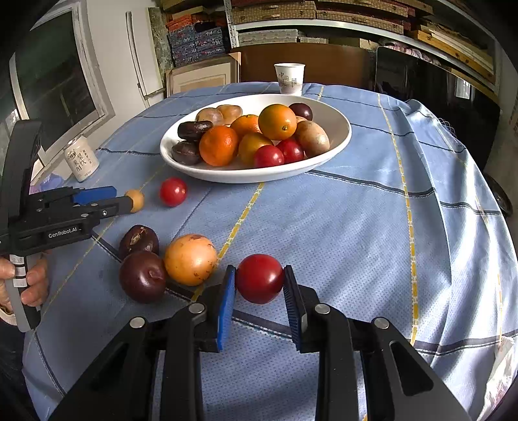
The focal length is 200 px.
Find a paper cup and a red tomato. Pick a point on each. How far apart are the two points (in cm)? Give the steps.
Paper cup: pixel (290, 73), depth ≈ 36.1 cm
Red tomato: pixel (259, 277), depth ≈ 11.3 cm
Difference in the image plane ≈ 37.5 cm
Depth difference = 36.1 − 11.3 = 24.8 cm
Total distance = √(difference in the image plane² + depth difference²) = √(37.5² + 24.8²) = 45.0 cm
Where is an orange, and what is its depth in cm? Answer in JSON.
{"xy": [220, 141], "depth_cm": 19.1}
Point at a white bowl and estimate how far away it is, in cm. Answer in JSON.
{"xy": [328, 117], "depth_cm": 25.9}
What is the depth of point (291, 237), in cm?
16.3
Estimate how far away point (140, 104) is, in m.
1.141
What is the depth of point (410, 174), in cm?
19.8
